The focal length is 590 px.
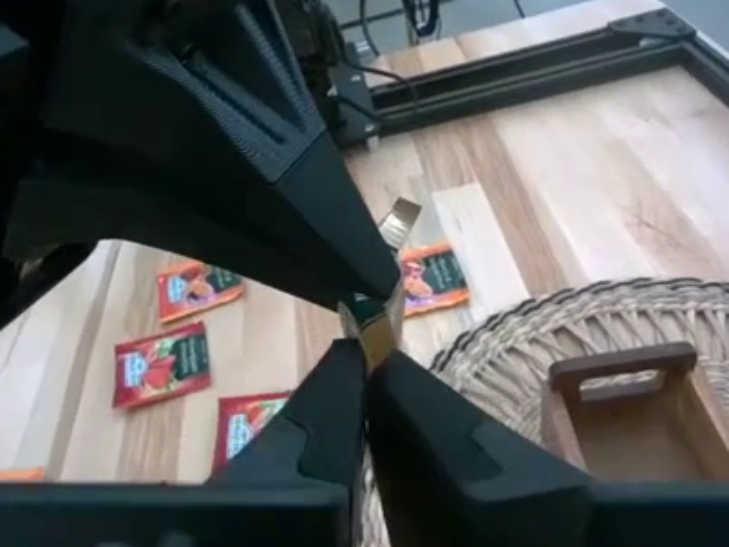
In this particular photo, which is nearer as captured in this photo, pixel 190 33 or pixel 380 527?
pixel 190 33

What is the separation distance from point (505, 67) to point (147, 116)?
1.942 ft

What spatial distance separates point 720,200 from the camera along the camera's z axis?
47.1 centimetres

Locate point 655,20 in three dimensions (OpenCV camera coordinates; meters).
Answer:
(0.297, -0.260, 0.627)

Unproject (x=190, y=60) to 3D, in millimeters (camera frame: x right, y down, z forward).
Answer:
(-35, -43, 114)

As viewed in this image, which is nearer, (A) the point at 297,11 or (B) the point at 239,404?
(B) the point at 239,404

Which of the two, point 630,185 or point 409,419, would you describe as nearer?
point 409,419

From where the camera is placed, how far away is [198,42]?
0.382 feet

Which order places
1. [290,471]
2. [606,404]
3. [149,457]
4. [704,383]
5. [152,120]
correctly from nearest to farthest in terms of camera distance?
[290,471] → [152,120] → [704,383] → [606,404] → [149,457]

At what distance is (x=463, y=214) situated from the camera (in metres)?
0.51

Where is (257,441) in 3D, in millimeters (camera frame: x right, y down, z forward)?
(-12, 19, 68)

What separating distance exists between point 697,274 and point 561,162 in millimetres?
156

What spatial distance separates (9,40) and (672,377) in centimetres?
32.8

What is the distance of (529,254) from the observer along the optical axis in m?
0.47

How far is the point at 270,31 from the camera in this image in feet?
0.41

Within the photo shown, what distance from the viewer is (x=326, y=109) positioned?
0.59m

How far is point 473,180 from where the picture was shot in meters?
0.54

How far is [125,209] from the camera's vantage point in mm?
118

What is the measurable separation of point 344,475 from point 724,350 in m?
0.39

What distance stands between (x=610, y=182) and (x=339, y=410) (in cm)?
48.6

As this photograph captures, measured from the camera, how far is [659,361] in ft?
1.02

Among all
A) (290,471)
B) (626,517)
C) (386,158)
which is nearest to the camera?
(626,517)
